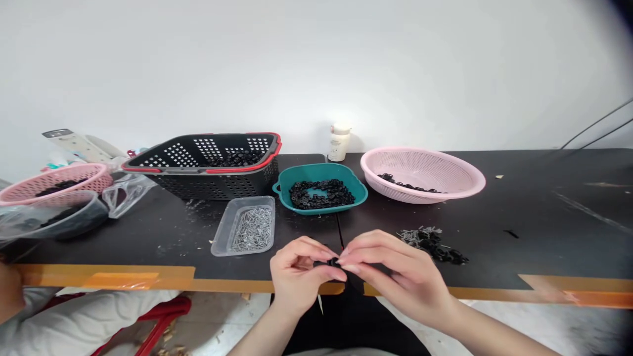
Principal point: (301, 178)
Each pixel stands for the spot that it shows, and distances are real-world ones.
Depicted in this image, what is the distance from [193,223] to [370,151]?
586 mm

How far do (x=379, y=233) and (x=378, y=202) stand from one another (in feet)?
1.051

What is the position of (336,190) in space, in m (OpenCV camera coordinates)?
(0.103, 0.048, 0.459)

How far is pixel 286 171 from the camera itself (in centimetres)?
48.6

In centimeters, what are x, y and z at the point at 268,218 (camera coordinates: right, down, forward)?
(-8.3, 13.4, 39.8)

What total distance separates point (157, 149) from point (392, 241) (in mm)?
610

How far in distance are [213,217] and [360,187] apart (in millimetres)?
410

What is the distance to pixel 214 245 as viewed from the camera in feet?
1.001

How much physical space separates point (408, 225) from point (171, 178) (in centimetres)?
66.8

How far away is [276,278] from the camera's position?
0.181 m

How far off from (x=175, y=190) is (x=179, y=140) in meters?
0.224

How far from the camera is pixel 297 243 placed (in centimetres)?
17.7

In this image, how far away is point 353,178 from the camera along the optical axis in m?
0.435

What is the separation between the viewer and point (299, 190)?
0.489 metres

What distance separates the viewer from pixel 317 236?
14.26 inches

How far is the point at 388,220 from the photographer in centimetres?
46.5

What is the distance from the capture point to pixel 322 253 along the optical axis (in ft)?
0.551

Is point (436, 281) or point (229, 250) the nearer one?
point (436, 281)

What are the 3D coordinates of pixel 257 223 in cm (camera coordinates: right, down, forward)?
(-10.9, 15.1, 39.7)
